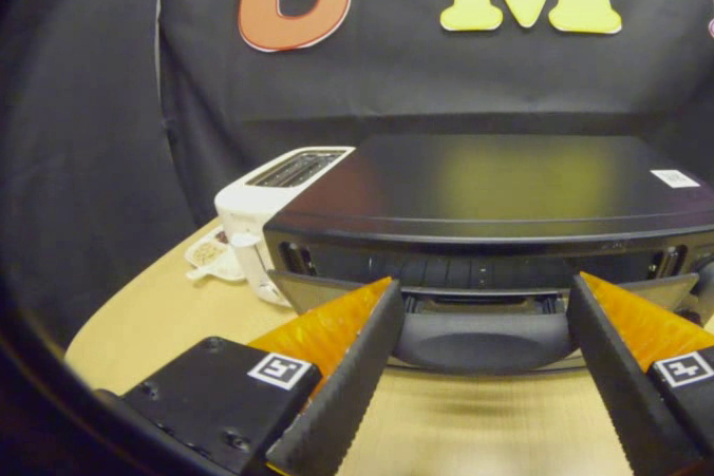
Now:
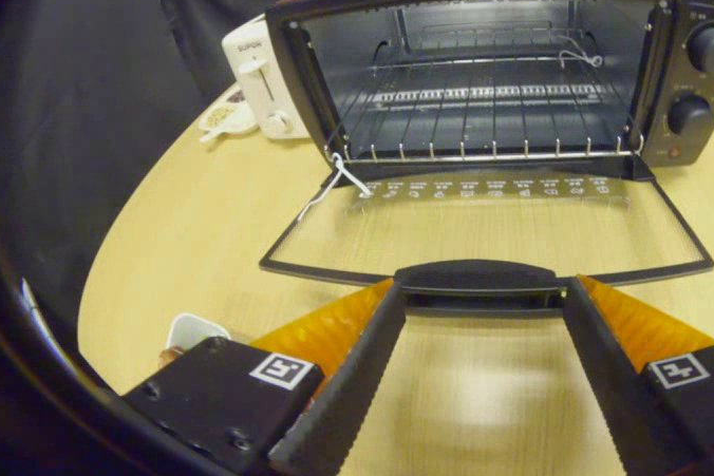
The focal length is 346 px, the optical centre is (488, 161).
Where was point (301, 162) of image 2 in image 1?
hidden
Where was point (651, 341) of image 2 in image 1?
on the gripper
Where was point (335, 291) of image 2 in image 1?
hidden
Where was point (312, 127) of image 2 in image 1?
hidden
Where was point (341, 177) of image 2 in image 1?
hidden
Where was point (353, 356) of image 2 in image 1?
on the gripper
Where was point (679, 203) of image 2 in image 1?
hidden
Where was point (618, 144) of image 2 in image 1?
hidden
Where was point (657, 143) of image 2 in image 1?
hidden
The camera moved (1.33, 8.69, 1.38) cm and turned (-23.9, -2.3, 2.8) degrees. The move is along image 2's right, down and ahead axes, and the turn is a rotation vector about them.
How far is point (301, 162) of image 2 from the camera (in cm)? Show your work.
Same point in image 1: hidden, so can't triangulate
Depth by eye ~ 33.9 cm
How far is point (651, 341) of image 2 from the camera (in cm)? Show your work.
Same point in image 1: it moves with the camera, so can't triangulate
Depth by eye ~ 8.7 cm
